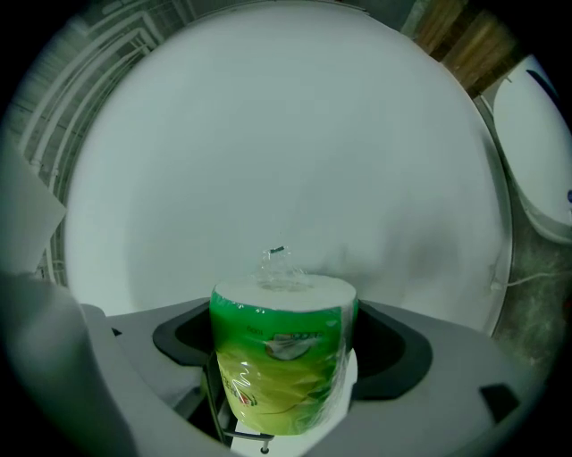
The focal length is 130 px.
[request] i need the depth for point (x=192, y=230)
Answer in a sentence.
[reply] From the viewpoint of this photo, point (x=192, y=230) is 14.6 centimeters away.
[request] So how far away from us is point (x=230, y=309) in this picture? Answer in a sentence.
[reply] Looking through the camera, point (x=230, y=309) is about 6.3 centimeters away.
[request] Find the distance between point (x=384, y=278) and the camera. Answer in a sentence.
[reply] Looking through the camera, point (x=384, y=278) is about 13.9 centimeters away.
[request] camera to point (x=380, y=267) distance pls
Answer in a sentence.
[reply] Point (x=380, y=267) sits 14.0 centimeters from the camera.
[request] does point (x=365, y=120) sit further than 30 centimeters away from the lens
(Y/N)
[reply] N
[request] Between point (x=237, y=327) and point (x=233, y=124), what's closest to the camera? Answer in a sentence.
[reply] Of point (x=237, y=327) and point (x=233, y=124), the one in front from the camera's view is point (x=237, y=327).
